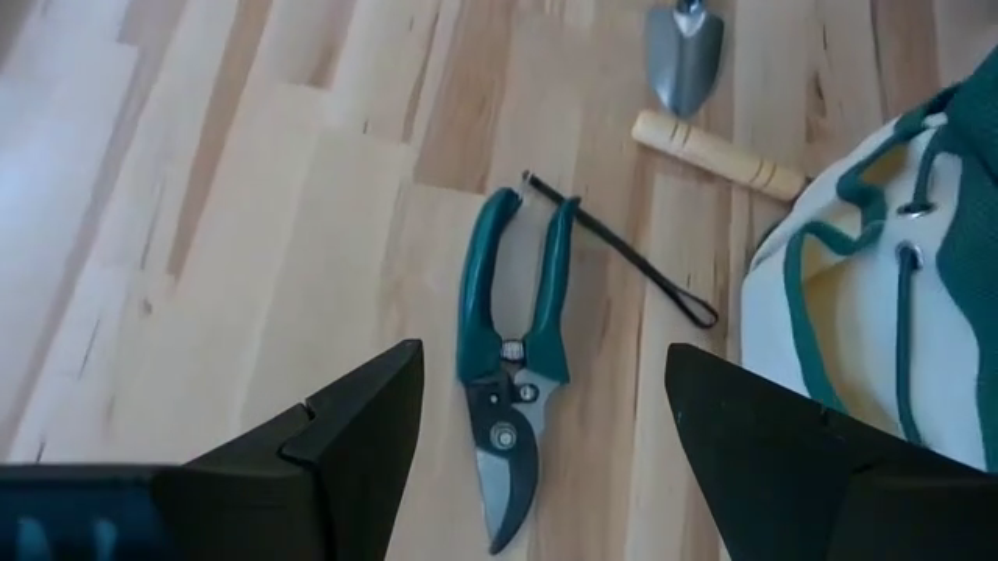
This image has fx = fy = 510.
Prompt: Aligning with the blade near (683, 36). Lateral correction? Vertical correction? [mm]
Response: 96 mm right, then 92 mm up

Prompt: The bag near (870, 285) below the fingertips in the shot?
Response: nope

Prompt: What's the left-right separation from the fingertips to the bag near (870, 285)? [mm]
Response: 105 mm right

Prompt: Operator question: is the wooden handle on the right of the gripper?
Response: yep

